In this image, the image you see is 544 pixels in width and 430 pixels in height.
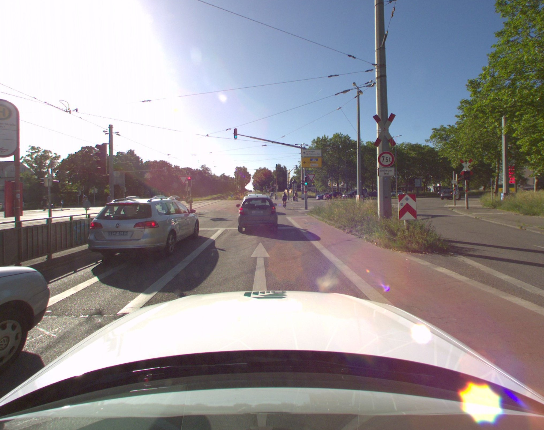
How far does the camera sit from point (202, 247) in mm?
7781

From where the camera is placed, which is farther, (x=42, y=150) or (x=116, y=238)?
(x=42, y=150)

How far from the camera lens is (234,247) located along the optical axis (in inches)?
309

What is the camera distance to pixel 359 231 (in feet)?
32.3

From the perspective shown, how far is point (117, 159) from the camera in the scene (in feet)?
194

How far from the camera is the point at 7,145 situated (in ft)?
16.9

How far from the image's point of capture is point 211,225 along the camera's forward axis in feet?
43.2

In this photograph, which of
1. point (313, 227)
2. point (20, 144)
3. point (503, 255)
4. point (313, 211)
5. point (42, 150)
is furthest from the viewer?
point (42, 150)

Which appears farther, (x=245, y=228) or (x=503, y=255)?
(x=245, y=228)

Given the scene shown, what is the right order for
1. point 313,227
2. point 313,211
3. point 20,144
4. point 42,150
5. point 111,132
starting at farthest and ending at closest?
1. point 42,150
2. point 313,211
3. point 313,227
4. point 111,132
5. point 20,144

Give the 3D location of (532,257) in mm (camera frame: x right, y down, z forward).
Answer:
(6075, 965, 6424)

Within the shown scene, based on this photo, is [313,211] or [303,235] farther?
[313,211]

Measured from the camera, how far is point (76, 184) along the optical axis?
211ft

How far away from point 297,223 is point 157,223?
869 centimetres

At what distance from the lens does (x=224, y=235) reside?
10.0 metres

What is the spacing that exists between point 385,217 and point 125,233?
27.3 ft

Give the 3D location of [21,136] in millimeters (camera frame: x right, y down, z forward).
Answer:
(-5428, -1676, 5280)

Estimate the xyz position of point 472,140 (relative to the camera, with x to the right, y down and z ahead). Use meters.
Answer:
(25.57, -9.45, 33.51)

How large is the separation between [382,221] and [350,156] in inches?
2561

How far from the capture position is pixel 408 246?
735 cm

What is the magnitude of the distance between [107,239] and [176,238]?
1.79 metres

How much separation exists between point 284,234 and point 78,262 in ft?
21.4

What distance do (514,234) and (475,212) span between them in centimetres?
886
